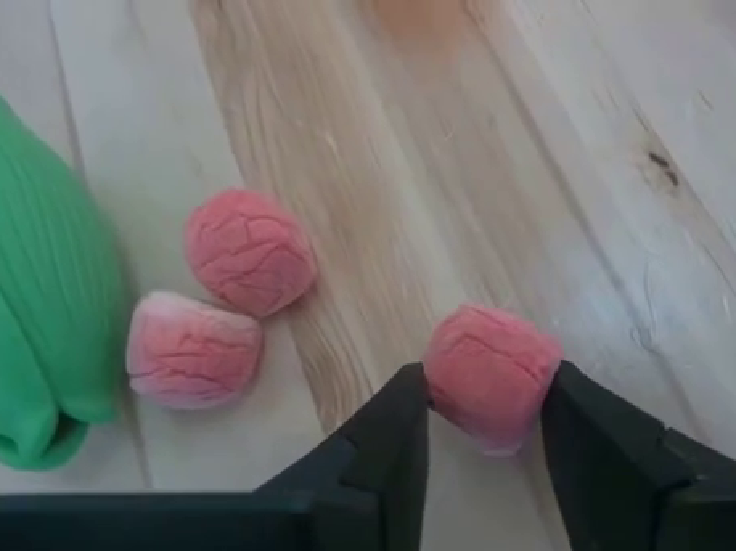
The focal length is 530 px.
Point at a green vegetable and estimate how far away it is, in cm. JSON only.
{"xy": [23, 307], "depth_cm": 10.5}
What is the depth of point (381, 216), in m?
0.136
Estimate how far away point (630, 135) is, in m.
0.134
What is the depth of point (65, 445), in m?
0.110
